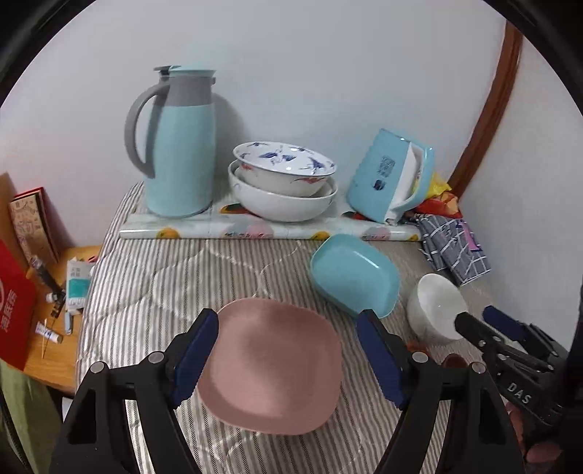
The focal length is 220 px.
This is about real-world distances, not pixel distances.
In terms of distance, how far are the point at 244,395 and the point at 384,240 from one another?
38.8 centimetres

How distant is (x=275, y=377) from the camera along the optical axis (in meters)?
0.214

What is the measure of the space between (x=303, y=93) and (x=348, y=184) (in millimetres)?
271

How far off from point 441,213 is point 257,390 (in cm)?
58.5

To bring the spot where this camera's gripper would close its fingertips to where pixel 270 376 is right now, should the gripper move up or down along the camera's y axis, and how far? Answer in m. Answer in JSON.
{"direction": "down", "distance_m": 0.097}

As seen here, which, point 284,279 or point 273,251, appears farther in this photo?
point 273,251

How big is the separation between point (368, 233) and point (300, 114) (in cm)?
27.6

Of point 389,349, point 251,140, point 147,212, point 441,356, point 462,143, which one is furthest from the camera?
point 462,143

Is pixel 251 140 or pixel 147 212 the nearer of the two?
pixel 147 212

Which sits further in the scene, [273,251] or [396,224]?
[396,224]

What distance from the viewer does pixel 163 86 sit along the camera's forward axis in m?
0.197

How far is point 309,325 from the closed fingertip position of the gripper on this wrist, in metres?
0.128

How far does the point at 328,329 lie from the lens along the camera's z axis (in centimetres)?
23.7

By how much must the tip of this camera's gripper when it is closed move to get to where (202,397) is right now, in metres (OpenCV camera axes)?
(-0.077, 0.095, 0.031)

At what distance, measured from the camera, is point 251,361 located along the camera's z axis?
0.726ft

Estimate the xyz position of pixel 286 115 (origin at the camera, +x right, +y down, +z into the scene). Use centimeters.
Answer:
(-0.2, -27.8, 38.9)

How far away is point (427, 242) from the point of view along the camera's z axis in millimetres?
437

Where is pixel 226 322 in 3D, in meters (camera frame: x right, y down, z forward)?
(-0.067, 0.077, 0.233)

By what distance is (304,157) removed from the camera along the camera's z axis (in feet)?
1.395

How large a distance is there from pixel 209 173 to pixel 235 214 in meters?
0.085

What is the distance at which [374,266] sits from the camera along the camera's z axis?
1.195 ft

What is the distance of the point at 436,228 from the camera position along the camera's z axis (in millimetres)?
424

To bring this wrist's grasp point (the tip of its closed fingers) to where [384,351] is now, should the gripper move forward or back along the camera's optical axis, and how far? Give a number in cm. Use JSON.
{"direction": "back", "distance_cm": 5.2}

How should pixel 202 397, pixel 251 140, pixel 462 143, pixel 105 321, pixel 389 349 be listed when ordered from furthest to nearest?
1. pixel 462 143
2. pixel 251 140
3. pixel 105 321
4. pixel 202 397
5. pixel 389 349

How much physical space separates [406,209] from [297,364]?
36.0 cm

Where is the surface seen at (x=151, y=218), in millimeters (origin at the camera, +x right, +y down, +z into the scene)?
(-224, -58, 315)

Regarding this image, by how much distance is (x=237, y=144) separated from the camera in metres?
0.410
